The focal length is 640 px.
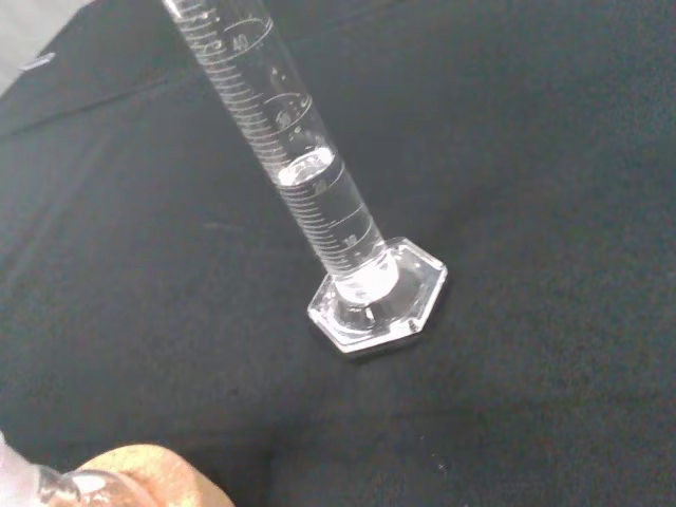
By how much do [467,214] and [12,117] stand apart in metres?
0.54

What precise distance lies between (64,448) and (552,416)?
210 millimetres

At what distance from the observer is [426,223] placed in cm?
29.7

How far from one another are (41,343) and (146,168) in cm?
14.9

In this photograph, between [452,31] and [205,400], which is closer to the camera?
[205,400]

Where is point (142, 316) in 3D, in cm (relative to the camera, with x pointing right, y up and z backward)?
(-10.3, -3.2, -33.5)

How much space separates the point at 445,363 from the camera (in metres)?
0.24

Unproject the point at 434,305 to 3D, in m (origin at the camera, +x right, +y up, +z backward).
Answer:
(0.038, -0.021, -0.260)

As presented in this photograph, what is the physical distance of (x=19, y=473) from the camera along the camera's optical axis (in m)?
0.18

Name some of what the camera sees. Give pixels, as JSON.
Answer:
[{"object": "cork ring", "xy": [149, 479]}, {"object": "slim clear graduated cylinder", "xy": [307, 180]}]

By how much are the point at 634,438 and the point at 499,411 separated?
0.137 ft

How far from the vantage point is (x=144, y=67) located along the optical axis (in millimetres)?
598

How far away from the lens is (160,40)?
24.85 inches

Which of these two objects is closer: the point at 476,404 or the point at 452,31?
the point at 476,404

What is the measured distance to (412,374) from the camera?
242 millimetres

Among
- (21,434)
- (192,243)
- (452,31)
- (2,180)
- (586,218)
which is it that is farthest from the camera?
(2,180)

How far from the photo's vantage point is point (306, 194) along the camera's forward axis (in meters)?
0.22

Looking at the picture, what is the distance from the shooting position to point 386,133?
36.2 cm
